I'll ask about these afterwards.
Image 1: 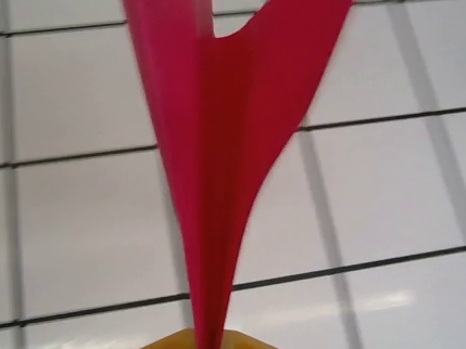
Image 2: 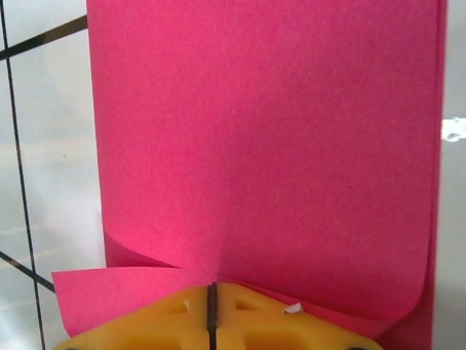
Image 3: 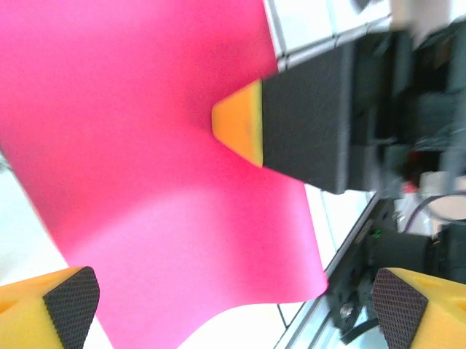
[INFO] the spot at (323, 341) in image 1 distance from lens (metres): 0.26
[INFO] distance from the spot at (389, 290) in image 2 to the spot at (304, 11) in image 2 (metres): 0.05
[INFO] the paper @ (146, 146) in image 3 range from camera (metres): 0.15
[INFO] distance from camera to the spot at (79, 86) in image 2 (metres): 0.13
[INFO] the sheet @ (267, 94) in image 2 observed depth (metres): 0.08
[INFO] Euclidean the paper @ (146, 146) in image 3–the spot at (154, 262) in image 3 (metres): 0.06
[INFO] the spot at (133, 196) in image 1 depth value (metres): 0.28
